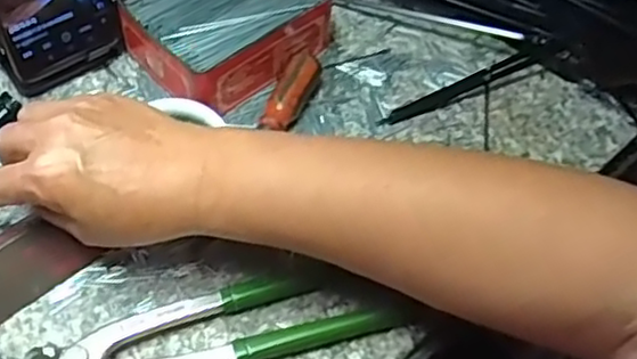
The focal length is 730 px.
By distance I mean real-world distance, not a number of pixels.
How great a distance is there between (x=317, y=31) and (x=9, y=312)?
0.866 ft

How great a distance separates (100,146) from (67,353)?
4.20 inches

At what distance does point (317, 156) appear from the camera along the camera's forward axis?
1.122ft

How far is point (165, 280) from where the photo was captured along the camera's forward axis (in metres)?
0.404

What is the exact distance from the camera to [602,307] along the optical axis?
0.318m

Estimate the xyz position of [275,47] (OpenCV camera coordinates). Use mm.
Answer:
(-29, -87, 475)

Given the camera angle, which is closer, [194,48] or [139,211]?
[139,211]

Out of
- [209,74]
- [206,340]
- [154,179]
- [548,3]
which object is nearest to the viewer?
[154,179]

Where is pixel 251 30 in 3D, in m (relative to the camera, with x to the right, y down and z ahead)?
(-0.045, -0.099, 0.472)

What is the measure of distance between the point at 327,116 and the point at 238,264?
123mm

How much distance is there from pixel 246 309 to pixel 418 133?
16.4cm

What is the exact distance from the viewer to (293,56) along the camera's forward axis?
490 mm

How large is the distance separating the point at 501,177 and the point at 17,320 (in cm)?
25.9

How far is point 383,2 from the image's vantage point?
21.89 inches

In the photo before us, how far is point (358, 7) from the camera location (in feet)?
1.810

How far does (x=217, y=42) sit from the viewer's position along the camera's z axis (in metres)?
0.467

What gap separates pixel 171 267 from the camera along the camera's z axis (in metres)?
0.409

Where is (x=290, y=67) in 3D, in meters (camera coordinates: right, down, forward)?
(-0.019, -0.074, 0.475)

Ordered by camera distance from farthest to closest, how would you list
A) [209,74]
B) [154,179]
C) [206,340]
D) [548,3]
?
1. [548,3]
2. [209,74]
3. [206,340]
4. [154,179]

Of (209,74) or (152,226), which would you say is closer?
(152,226)

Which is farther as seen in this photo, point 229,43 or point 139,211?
point 229,43

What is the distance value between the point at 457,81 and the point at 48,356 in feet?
1.028

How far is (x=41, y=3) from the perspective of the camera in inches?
17.45
